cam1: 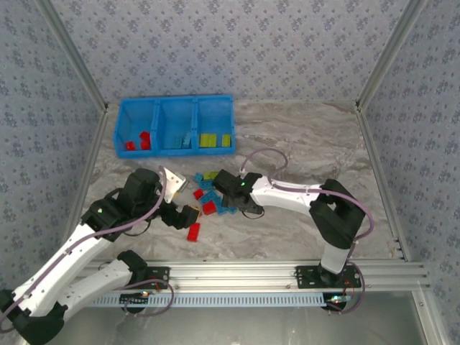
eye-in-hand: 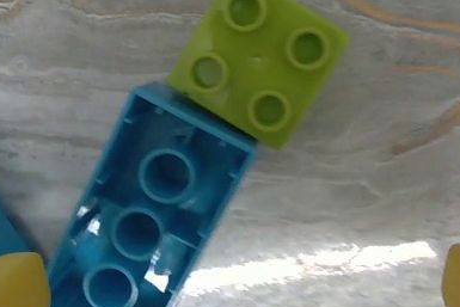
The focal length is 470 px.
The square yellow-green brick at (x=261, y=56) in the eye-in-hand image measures 31 millimetres across.
